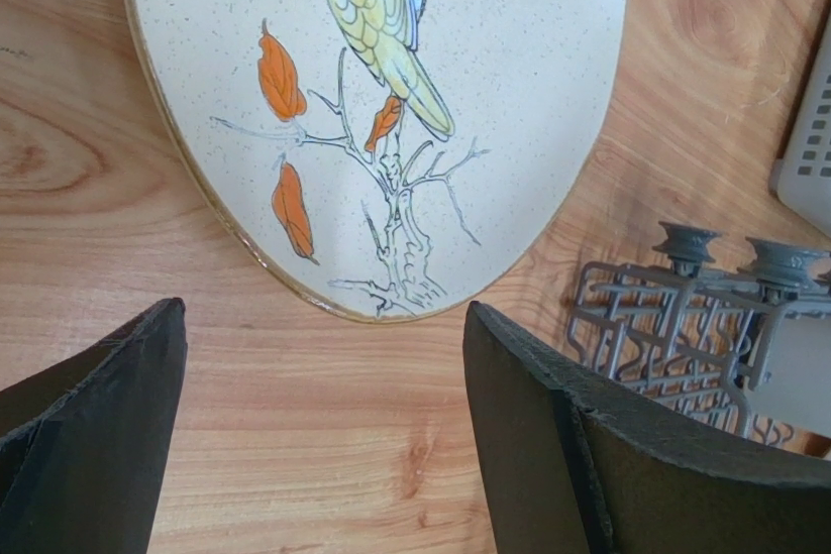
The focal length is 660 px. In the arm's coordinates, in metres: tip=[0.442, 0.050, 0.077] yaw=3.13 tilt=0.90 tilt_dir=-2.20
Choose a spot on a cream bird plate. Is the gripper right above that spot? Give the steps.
Cream bird plate: pixel (379, 5)
Going straight down, the gripper lands at: (199, 267)
Error right in the picture ≈ 0.059 m
Error up in the picture ≈ 0.081 m
Picture right, in the arm's axes = (cos(yaw), sin(yaw)) = (cos(3.13), sin(3.13)) = (-1.000, 0.012)
Picture up, in the arm's axes = (-sin(yaw), cos(yaw)) = (-0.012, -1.000)
Move = error right × picture right + error up × picture up = 0.059 × (-1.000, 0.012) + 0.081 × (-0.012, -1.000) = (-0.060, -0.080) m
Target = tip + move = (0.442, 0.050) + (-0.060, -0.080) = (0.382, -0.030) m
Distance to move = √((-0.060)² + (-0.080)²) = 0.100 m
Lined up (within 0.02 m)? 0.100 ≥ 0.02, so no
